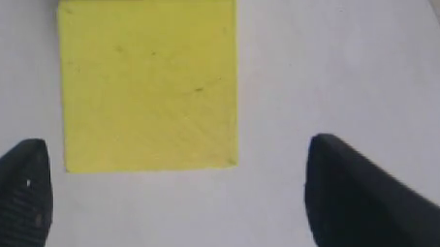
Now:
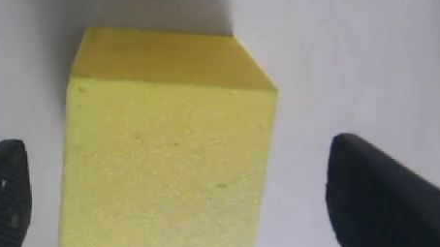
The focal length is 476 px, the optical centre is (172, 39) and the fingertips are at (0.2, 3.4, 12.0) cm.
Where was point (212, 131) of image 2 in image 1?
[183, 38]
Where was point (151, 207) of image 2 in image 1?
[140, 115]
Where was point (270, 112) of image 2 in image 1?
[231, 15]
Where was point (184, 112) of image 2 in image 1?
[156, 22]
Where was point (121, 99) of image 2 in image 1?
[102, 16]
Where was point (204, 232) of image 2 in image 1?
[190, 136]
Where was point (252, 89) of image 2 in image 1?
out of view
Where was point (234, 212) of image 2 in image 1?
[213, 114]
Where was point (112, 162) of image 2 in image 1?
[101, 74]
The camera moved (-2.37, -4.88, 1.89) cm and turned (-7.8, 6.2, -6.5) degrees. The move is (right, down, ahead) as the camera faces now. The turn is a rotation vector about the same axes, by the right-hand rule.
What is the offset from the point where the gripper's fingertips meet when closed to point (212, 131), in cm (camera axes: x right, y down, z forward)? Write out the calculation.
Same point in image 1: (183, 38)
Lens distortion: small
Corrected for the turn = (183, 38) rotated by (7.8, -6.2, 6.5) degrees = (135, -29)
Shift in y = -29 - 131 = -160 px
Pixels from centre = -29 - 39 = -68 px
Depth = (focal length × move down - pixels from centre × move ahead) / shift = (476 × (-4.88) - (-68) × 1.89) / (-160) = (-2322.88 - (-128.52)) / (-160) = -2194.36 / (-160) = 13.7 cm
Right of the camera = (x - centre x) × depth / focal length = (212 - 172) × 13.7 / 476 = 1.2 cm
Down from the camera = (y - centre y) × depth / focal length = (131 - 39) × 13.7 / 476 = 2.6 cm
From the fingertips = (right, down, depth) - fingertips = (1.2, 2.6, 13.7) - (0.2, 3.4, 12.0) = (1.0, -0.8, 1.7) cm
Between the fingers? no
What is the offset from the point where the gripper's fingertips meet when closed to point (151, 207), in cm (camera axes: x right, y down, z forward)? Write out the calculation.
Same point in image 1: (140, 115)
Lens distortion: small
Corrected for the turn = (140, 115) rotated by (7.8, -6.2, 6.5) degrees = (84, 43)
Shift in y = 43 - 207 = -164 px
Pixels from centre = 43 - 39 = 4 px
Depth = (focal length × move down - pixels from centre × move ahead) / shift = (476 × (-4.88) - 4 × 1.89) / (-164) = (-2322.88 - 7.56) / (-164) = -2330.44 / (-164) = 14.2 cm
Right of the camera = (x - centre x) × depth / focal length = (151 - 172) × 14.2 / 476 = -0.6 cm
Down from the camera = (y - centre y) × depth / focal length = (207 - 39) × 14.2 / 476 = 5.0 cm
From the fingertips = (right, down, depth) - fingertips = (-0.6, 5.0, 14.2) - (0.2, 3.4, 12.0) = (-0.8, 1.6, 2.2) cm
Between the fingers? no
